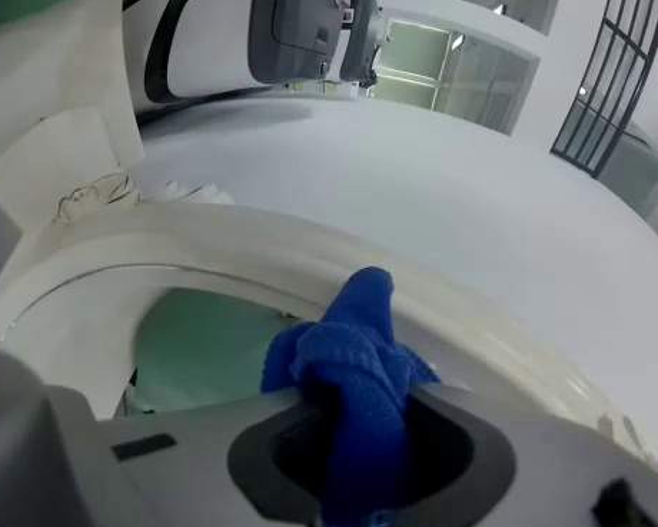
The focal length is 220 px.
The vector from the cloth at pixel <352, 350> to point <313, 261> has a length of 7 cm.
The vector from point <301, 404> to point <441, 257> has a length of 18 cm.
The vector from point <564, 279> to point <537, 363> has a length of 20 cm.
